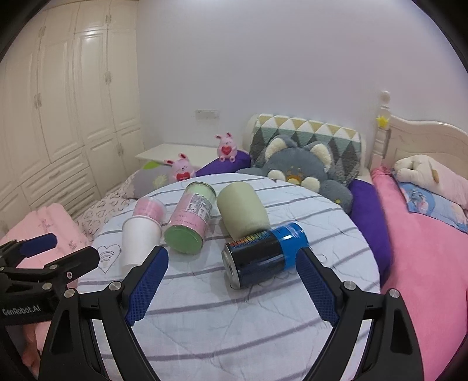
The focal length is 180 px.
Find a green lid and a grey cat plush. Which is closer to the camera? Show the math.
Green lid: pixel (186, 241), depth: about 26.3 cm
Grey cat plush: pixel (306, 167), depth: about 81.0 cm
Depths: 26.3 < 81.0
Closer to the camera: green lid
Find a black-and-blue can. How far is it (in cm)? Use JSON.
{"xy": [254, 258], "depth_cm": 20.5}
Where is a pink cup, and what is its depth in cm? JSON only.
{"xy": [148, 207], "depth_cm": 30.2}
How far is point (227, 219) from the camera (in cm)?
29.1
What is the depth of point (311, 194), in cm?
41.0
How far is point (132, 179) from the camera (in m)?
1.234
